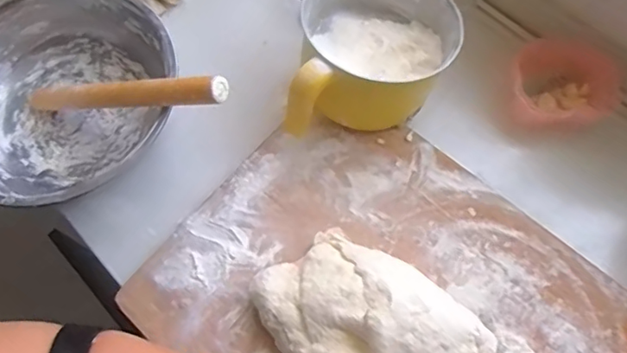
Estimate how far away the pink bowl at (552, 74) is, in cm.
66.1
